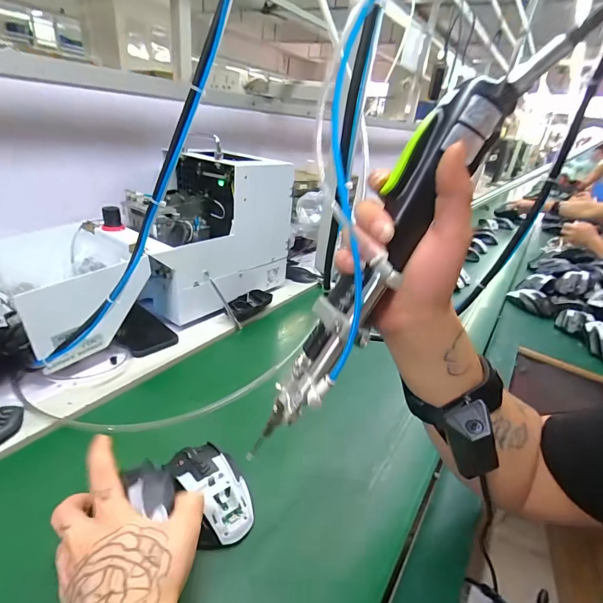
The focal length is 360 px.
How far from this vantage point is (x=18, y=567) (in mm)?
373

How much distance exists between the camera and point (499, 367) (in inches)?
26.76

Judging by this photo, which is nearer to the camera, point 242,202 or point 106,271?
point 106,271

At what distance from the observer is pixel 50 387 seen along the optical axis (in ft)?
1.611

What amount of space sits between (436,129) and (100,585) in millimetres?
375

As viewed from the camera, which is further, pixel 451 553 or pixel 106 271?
pixel 106 271

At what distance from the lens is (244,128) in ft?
2.996

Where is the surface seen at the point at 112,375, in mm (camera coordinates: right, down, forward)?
(-274, 107, 520)

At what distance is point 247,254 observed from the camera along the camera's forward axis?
724mm

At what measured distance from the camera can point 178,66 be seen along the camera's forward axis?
1342 millimetres

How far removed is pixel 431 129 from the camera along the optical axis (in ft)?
0.787

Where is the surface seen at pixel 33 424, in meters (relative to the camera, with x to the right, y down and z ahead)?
(-0.322, 0.148, 0.431)

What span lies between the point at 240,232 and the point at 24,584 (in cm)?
55.3

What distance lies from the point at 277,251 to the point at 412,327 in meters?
0.556

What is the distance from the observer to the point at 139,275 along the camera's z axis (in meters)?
0.539

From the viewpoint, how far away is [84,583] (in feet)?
0.781

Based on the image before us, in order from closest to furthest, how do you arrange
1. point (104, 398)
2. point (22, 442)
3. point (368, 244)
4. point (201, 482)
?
1. point (368, 244)
2. point (201, 482)
3. point (22, 442)
4. point (104, 398)

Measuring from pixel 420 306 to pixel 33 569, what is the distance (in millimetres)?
479

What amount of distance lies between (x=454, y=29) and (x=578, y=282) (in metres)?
1.542

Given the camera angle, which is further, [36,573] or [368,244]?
[36,573]

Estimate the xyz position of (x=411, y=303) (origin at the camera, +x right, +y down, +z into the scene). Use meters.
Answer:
(0.077, 0.001, 0.255)

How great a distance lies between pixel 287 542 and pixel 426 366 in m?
0.262

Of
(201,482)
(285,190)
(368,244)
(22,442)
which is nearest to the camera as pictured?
(368,244)
